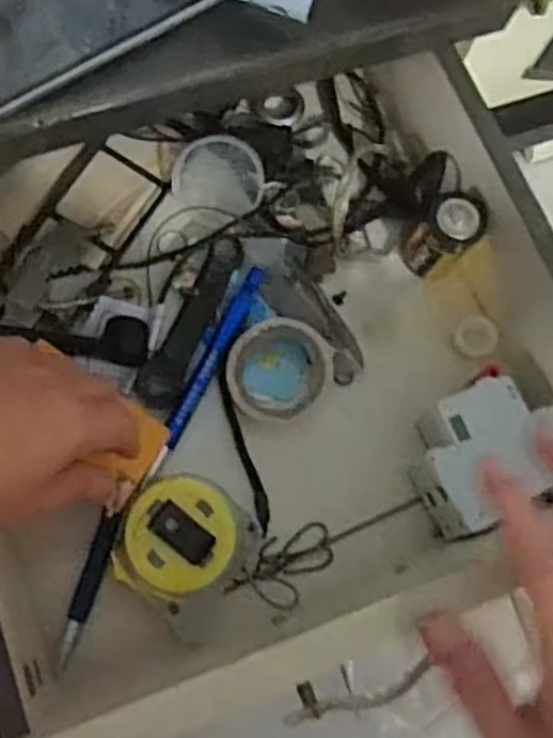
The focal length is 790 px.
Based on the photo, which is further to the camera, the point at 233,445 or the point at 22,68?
the point at 233,445

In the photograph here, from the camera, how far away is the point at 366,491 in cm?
44.9

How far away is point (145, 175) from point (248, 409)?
156mm

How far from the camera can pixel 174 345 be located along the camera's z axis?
17.67 inches

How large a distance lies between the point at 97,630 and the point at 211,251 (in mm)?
218

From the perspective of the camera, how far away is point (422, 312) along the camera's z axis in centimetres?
48.0

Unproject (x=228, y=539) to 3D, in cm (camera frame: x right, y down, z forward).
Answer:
(-2.6, 8.5, 40.5)

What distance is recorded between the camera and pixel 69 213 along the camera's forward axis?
44.8 centimetres

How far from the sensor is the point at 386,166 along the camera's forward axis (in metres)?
0.498

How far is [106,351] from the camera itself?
443mm

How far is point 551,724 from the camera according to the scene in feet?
0.947

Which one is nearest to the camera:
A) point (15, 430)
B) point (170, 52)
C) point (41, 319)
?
point (15, 430)

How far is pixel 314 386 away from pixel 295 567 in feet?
0.319

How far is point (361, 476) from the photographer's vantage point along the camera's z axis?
0.450 metres

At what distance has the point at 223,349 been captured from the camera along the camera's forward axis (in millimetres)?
444

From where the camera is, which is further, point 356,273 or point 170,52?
point 356,273

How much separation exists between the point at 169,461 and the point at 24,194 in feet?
0.598

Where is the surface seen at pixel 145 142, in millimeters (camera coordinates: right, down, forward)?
(-82, -140, 473)

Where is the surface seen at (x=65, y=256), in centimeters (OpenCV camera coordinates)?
(-12.4, -6.5, 44.4)

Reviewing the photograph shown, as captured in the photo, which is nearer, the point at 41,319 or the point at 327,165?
the point at 41,319

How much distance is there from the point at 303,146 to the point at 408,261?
99 millimetres

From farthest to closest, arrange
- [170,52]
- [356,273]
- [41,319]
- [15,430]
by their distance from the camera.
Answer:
1. [356,273]
2. [41,319]
3. [170,52]
4. [15,430]

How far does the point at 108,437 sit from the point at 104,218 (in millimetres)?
166
